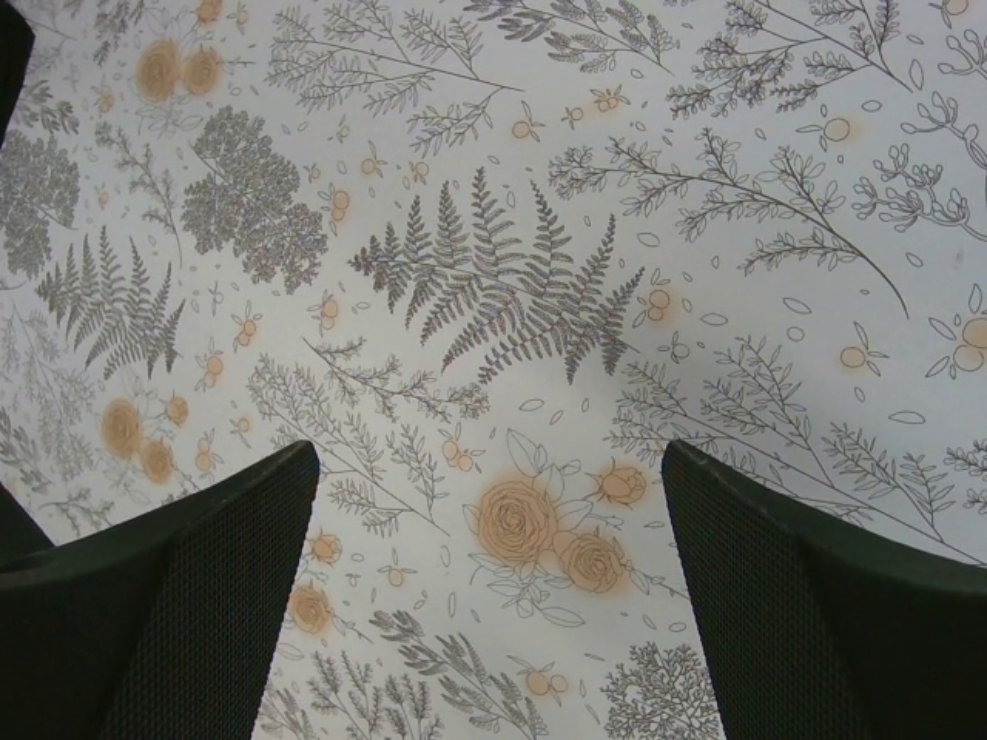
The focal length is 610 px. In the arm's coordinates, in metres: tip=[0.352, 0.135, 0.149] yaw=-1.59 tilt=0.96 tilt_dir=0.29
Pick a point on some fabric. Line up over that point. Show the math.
Fabric: at (488, 247)
Going straight down, the gripper lands at: (612, 426)
Gap right in the picture: about -0.060 m
Gap up in the picture: about 0.087 m
Picture right, in the arm's axes = (cos(yaw), sin(yaw)) = (cos(-1.59), sin(-1.59)) = (-0.019, -1.000)
Picture up, in the arm's axes = (-sin(yaw), cos(yaw)) = (1.000, -0.019)
Move = gap right * picture right + gap up * picture up = -0.060 * (-0.019, -1.000) + 0.087 * (1.000, -0.019) = (0.088, 0.058) m
Target = tip + move = (0.352, 0.135) + (0.088, 0.058) = (0.440, 0.193) m
Distance to move = sqrt(0.088^2 + 0.058^2) = 0.105 m
Lined up before moving (within 0.02 m)? 0.105 >= 0.02, so no
